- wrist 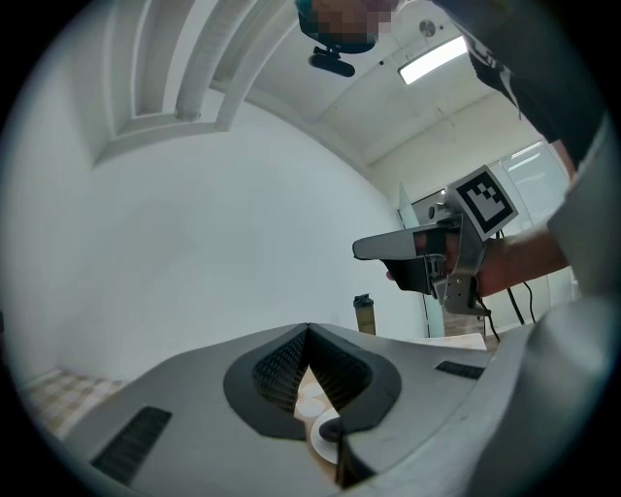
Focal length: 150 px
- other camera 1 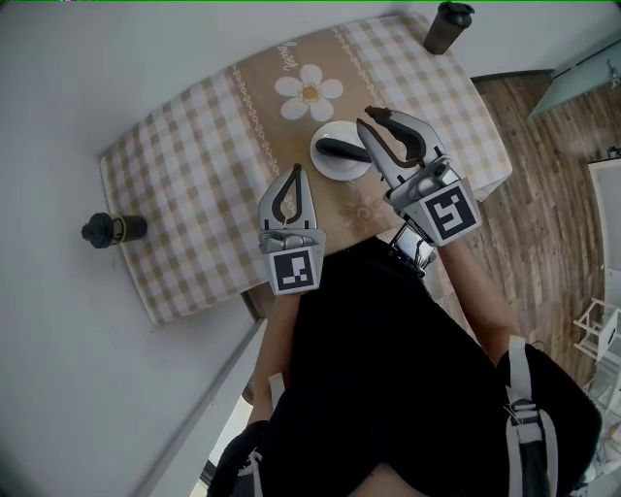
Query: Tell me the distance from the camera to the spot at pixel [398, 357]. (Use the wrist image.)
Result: Approximately 2.1 inches
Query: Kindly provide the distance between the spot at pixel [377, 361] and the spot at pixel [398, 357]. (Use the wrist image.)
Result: Approximately 0.4 inches
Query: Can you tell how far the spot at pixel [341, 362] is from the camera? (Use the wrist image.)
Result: Approximately 2.6 inches
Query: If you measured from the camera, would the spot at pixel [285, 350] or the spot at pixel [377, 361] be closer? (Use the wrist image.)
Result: The spot at pixel [377, 361]
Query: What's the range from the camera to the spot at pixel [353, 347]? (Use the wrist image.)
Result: Approximately 2.6 inches
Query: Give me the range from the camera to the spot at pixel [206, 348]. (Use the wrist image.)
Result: Approximately 2.3 inches
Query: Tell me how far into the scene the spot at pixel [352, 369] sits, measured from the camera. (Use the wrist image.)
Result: Approximately 2.3 inches
